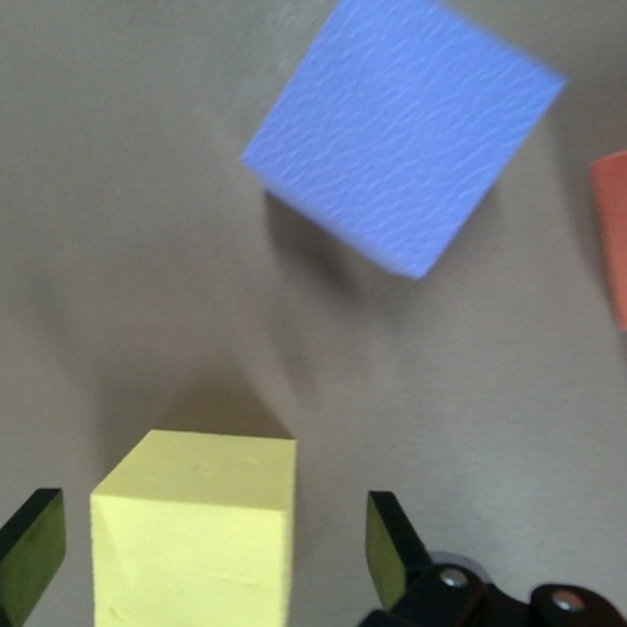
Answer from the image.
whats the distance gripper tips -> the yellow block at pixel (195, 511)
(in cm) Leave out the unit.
0.9
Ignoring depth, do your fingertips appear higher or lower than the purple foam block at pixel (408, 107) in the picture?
lower
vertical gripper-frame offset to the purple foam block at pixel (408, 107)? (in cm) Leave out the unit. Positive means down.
-12.2
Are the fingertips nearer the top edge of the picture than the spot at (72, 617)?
yes
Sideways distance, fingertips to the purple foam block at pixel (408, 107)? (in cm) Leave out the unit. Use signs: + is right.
+5.2
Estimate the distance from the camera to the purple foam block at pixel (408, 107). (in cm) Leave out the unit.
13.5
